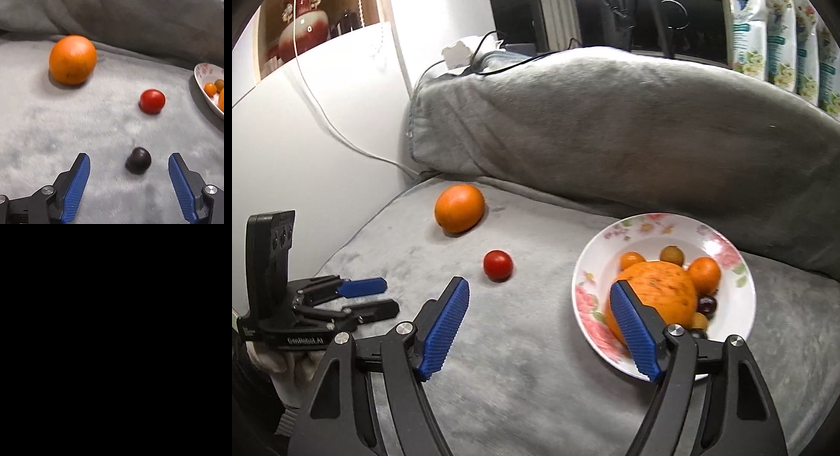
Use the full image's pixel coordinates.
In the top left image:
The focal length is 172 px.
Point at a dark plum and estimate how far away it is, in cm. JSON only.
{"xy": [138, 160], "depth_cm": 15.6}
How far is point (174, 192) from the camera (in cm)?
15.7
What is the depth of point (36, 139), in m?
0.15
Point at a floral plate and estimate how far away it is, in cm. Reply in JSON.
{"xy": [203, 71], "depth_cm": 31.5}
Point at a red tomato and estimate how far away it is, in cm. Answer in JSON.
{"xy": [152, 101], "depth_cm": 21.3}
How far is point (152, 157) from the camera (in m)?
0.18
